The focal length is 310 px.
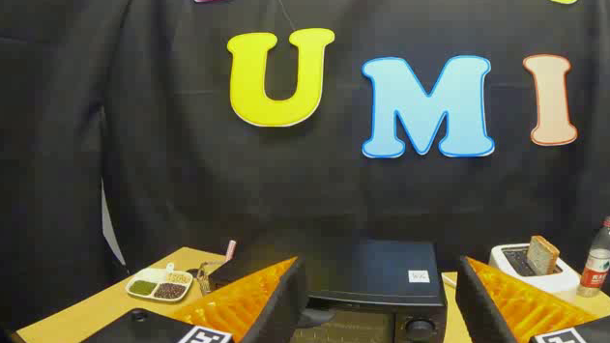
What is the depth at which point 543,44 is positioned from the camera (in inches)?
24.10

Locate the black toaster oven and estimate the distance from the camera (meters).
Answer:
(369, 318), 0.348 meters

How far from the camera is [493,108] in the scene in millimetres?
684

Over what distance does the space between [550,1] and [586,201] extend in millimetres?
733

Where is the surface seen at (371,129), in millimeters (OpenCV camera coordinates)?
(170, -122, 778)

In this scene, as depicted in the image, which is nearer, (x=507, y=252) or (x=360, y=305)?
(x=360, y=305)

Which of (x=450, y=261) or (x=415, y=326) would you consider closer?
(x=415, y=326)

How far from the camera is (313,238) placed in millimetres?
602

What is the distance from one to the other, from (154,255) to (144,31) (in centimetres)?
88.8

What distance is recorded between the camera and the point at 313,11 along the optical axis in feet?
2.582

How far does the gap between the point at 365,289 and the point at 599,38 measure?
1.024 metres

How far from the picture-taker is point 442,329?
0.319 meters

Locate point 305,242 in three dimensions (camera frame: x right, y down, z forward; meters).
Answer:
(-0.006, 0.154, 0.575)

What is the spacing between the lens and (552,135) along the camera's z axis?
2.102 feet

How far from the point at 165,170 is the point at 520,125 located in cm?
106.4

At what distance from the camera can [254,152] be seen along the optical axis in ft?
2.828

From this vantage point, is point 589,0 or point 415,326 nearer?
point 415,326

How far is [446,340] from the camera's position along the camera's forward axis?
45.3 centimetres
